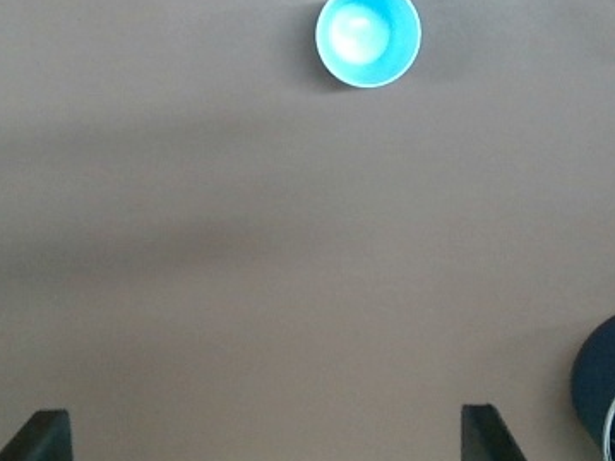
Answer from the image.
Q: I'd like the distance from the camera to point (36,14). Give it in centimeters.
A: around 55.4 cm
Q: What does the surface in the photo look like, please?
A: A plain, smooth greyish-brown surface
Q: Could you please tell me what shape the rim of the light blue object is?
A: Round
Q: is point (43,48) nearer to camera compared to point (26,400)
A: yes
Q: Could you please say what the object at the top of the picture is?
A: A light blue cup
